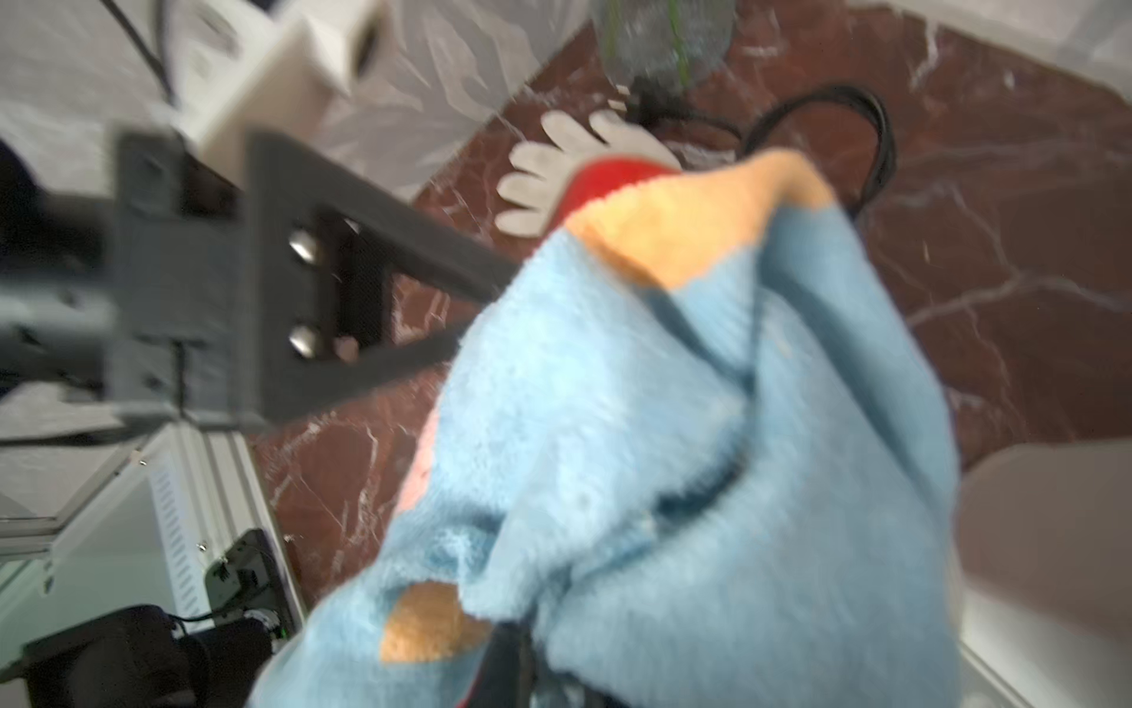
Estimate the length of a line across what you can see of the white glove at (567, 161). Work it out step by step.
Actual size ≈ 14.7 cm
Opposite edges: (500, 194), (641, 127)
Apparent size = √((641 − 500)² + (194 − 127)²) = 156 px
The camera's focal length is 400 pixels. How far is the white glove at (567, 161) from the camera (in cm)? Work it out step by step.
Depth = focal length × actual size ÷ apparent size = 400 × 14.7 ÷ 156 = 37.7 cm
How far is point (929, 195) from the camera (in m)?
0.29
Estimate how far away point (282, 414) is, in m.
0.09
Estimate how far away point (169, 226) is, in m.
0.09
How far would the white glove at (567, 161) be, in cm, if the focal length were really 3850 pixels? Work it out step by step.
Depth = focal length × actual size ÷ apparent size = 3850 × 14.7 ÷ 156 = 362.8 cm
